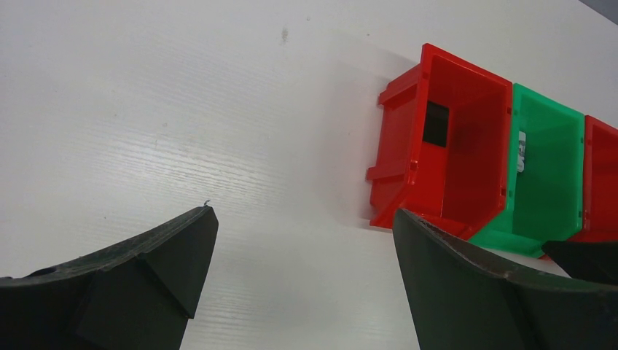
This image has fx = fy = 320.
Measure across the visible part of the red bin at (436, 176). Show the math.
Real size: about 13.1 cm
Edges: (381, 132), (507, 150)
Size in pixels = sqrt((507 - 381)^2 + (150 - 132)^2) = 127 px
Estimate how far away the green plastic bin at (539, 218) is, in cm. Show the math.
Real size: about 18.3 cm
Edges: (520, 254), (562, 105)
Size in pixels = sqrt((562 - 520)^2 + (254 - 105)^2) = 155 px
Distance = focal length * real size / size in pixels = 320 * 18.3 / 155 = 37.8 cm
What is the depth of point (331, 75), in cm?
35.0
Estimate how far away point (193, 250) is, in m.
0.123
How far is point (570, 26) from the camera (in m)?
0.519
